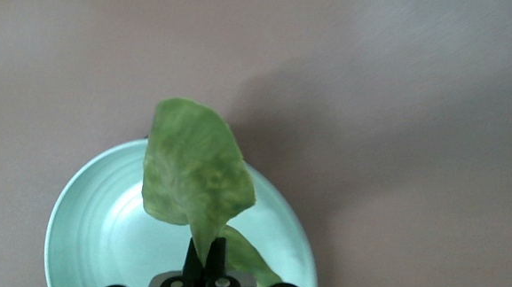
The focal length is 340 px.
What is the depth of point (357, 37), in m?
0.22
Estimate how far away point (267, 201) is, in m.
0.23
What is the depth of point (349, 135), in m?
0.23
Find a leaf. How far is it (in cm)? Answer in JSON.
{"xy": [195, 174], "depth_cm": 14.8}
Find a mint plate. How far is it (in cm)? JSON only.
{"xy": [97, 235], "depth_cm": 26.9}
